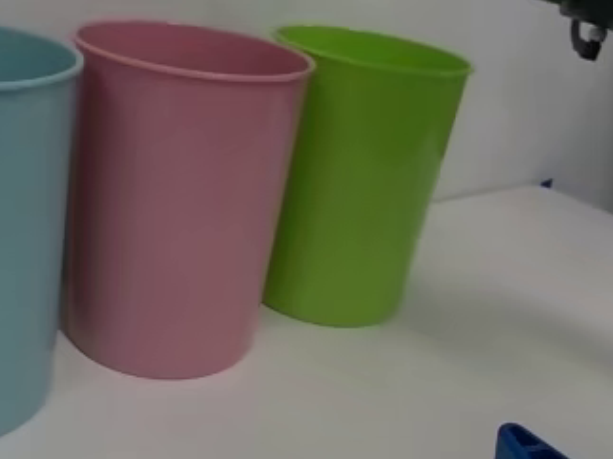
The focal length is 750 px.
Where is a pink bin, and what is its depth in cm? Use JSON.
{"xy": [181, 165], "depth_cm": 44.7}
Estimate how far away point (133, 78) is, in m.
0.431
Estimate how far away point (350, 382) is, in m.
0.538
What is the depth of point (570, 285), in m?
0.736
